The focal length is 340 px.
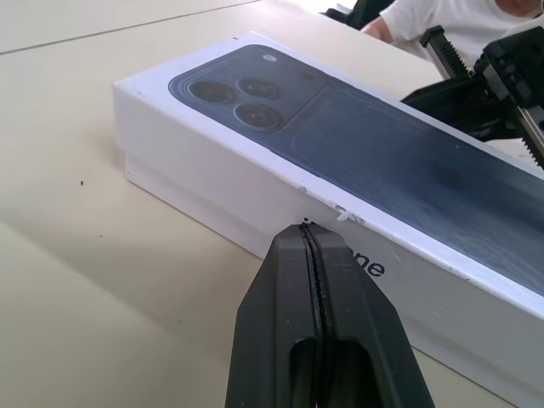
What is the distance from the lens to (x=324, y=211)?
9.6cm

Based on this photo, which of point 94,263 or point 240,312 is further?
point 94,263

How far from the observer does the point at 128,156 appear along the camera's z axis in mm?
129

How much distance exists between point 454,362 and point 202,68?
145 mm

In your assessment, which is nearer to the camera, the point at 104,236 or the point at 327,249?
the point at 327,249

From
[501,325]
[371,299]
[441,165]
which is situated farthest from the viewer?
[441,165]

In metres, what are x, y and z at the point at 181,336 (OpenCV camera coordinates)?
(-0.029, 0.041, 0.104)

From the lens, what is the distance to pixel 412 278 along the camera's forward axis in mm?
97

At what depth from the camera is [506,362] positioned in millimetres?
105

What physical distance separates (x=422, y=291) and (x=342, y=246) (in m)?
0.039

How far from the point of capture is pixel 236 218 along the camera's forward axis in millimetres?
121

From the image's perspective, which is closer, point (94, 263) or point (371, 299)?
point (371, 299)

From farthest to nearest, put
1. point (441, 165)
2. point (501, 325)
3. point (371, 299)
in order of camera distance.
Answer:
point (441, 165) > point (501, 325) > point (371, 299)

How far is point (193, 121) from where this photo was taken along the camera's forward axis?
0.341ft

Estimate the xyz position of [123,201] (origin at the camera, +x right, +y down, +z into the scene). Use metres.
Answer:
(-0.063, -0.002, 0.139)

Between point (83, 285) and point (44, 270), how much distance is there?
1.4 cm

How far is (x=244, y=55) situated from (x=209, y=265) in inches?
3.89

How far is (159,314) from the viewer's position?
4.24 inches

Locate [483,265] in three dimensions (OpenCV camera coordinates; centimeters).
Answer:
(5.9, 1.7, 9.4)

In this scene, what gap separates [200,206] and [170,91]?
43 mm

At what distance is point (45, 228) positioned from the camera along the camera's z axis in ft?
0.393

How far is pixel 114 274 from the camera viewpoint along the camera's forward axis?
0.114 m

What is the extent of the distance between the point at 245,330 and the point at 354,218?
47 mm
